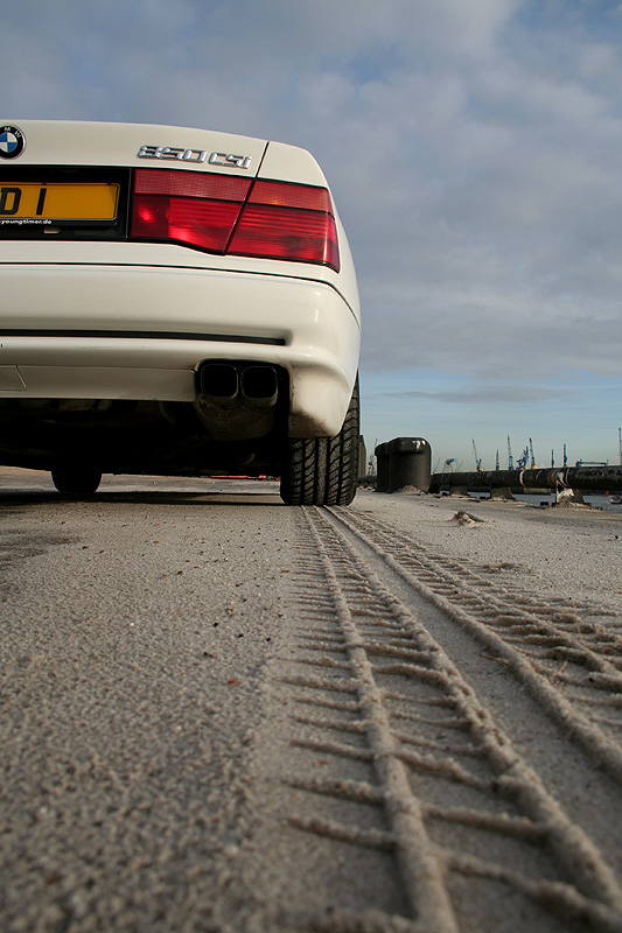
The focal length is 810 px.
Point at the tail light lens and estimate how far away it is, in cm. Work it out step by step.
Pixel: (236, 216)
Opposite edges: (133, 200), (336, 232)
Apparent span = √((336 - 133)² + (232 - 200)²) = 206 px
True span ≈ 48.6 cm
Distance = focal length × true span / apparent span = 810 × 48.6 / 206 = 191.1 cm
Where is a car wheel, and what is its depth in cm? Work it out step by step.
Pixel: (325, 465)
Opposite edges: (295, 504), (357, 379)
Apparent span = √((357 - 295)² + (504 - 379)²) = 140 px
True span ≈ 48.0 cm
Distance = focal length × true span / apparent span = 810 × 48.0 / 140 = 277.7 cm
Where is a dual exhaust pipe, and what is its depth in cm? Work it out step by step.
Pixel: (237, 399)
Opposite edges: (196, 399), (277, 400)
Apparent span = √((277 - 196)² + (400 - 399)²) = 81 px
True span ≈ 20.0 cm
Distance = focal length × true span / apparent span = 810 × 20.0 / 81 = 200.0 cm
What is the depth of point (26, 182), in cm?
190.4
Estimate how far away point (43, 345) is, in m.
1.865
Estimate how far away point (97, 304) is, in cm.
185.1
